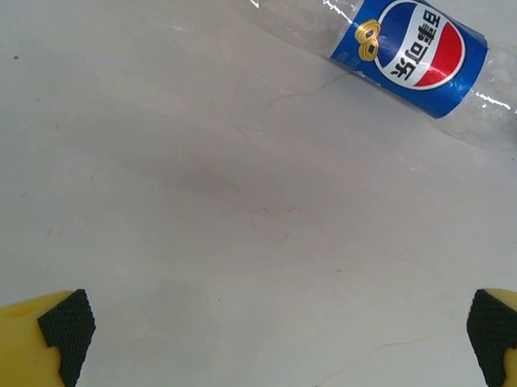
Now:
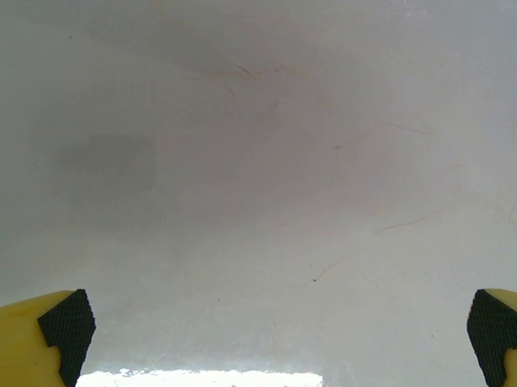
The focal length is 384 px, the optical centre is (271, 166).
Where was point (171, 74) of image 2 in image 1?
[213, 211]
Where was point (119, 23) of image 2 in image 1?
[183, 178]
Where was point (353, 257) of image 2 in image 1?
[353, 369]
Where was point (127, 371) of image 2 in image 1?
out of view
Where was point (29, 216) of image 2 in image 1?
[105, 305]
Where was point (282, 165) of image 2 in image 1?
[291, 282]
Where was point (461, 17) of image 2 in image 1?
[442, 172]
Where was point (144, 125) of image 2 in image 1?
[191, 246]
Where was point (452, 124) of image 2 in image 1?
[441, 257]
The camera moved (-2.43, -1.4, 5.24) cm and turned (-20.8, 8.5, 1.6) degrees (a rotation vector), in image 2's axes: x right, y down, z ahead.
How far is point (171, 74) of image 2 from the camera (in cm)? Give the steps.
In image 1: (213, 211)
Lens distortion: small
Corrected for the turn = (213, 211) rotated by (20.8, -8.5, -1.6) degrees = (150, 71)
Disparity in x = 150 - 171 = -21 px
Pixels from centre = 150 - 271 = -121 px
Depth = (focal length × move right - pixels from centre × move ahead) / disparity = (384 × (-2.43) - (-121) × 5.24) / (-21) = (-933.12 - (-634.04)) / (-21) = -299.08 / (-21) = 14.2 cm
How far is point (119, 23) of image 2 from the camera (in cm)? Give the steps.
In image 1: (183, 178)
Lens distortion: small
Corrected for the turn = (183, 178) rotated by (20.8, -8.5, -1.6) degrees = (111, 34)
Disparity in y = 34 - 23 = 11 px
Pixels from centre = 34 - 166 = -132 px
Depth = (focal length × move down - pixels from centre × move ahead) / disparity = (384 × (-1.4) - (-132) × 5.24) / 11 = (-537.6 - (-691.68)) / 11 = 154.08 / 11 = 14.0 cm
